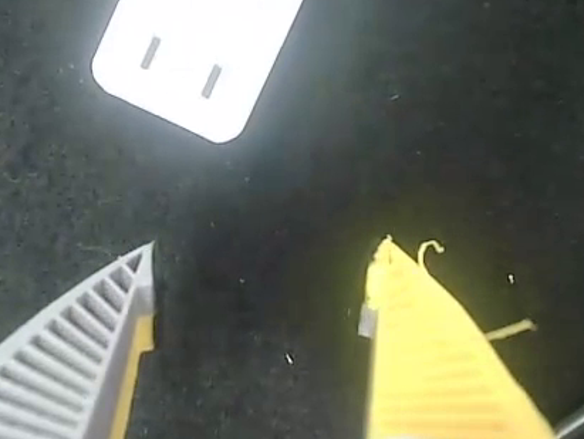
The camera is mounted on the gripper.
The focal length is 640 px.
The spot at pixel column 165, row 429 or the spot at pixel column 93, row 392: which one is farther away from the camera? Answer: the spot at pixel column 165, row 429
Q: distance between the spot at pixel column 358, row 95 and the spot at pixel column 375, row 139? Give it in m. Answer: 0.010 meters
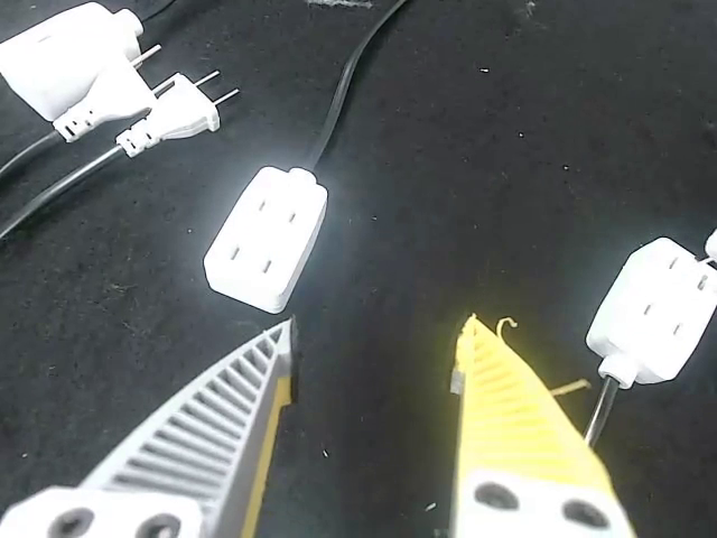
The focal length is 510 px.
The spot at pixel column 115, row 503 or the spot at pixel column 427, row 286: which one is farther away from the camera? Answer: the spot at pixel column 427, row 286
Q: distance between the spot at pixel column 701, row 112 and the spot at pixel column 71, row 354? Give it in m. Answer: 0.303 meters
